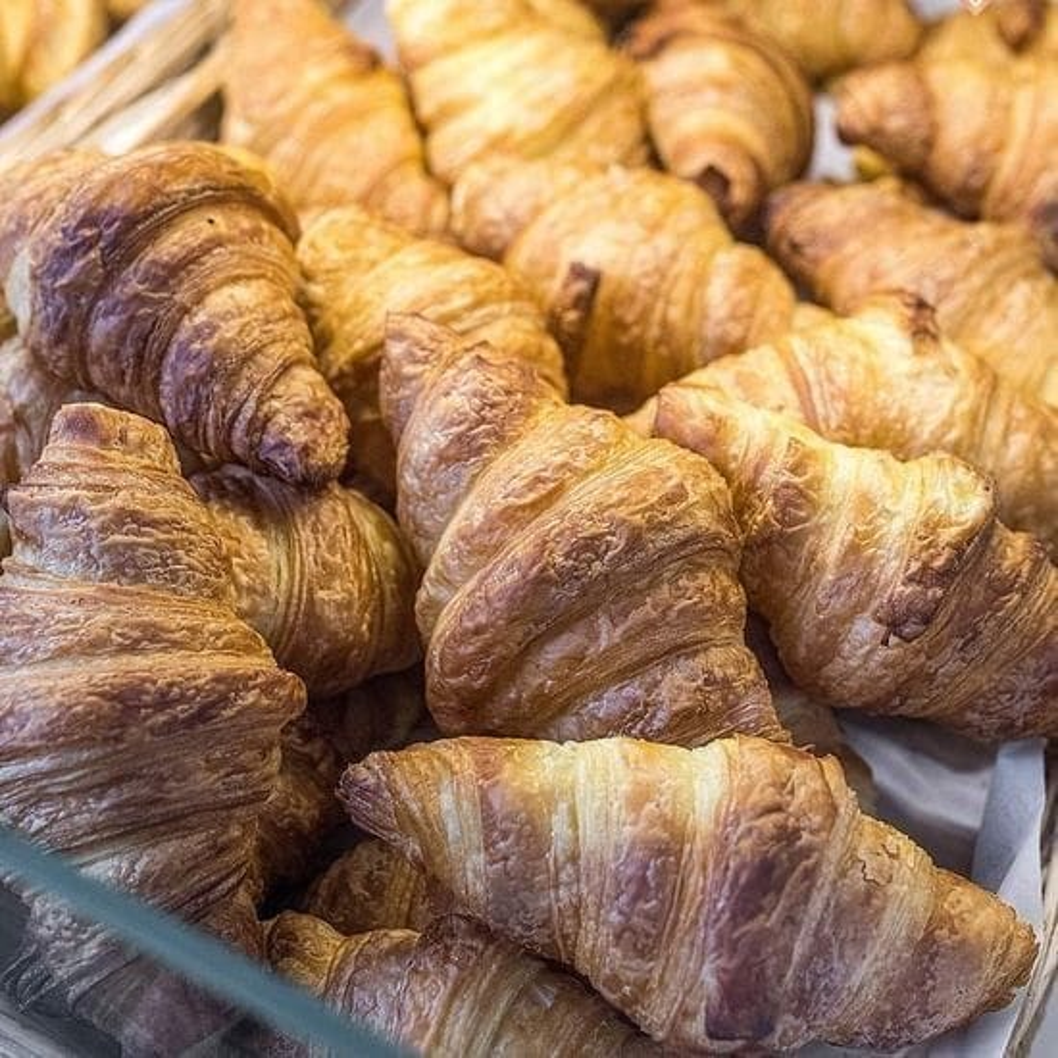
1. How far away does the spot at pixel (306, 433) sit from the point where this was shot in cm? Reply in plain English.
Its depth is about 52 cm.
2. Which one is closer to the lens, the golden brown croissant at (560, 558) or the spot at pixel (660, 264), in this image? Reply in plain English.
The golden brown croissant at (560, 558), it seems.
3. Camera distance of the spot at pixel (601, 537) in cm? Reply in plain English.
It's about 47 cm away.
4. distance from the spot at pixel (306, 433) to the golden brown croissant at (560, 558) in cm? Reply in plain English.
roughly 8 cm
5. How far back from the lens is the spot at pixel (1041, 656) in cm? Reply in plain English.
I'd say 52 cm.
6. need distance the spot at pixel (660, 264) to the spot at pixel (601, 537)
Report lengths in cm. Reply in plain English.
~15 cm
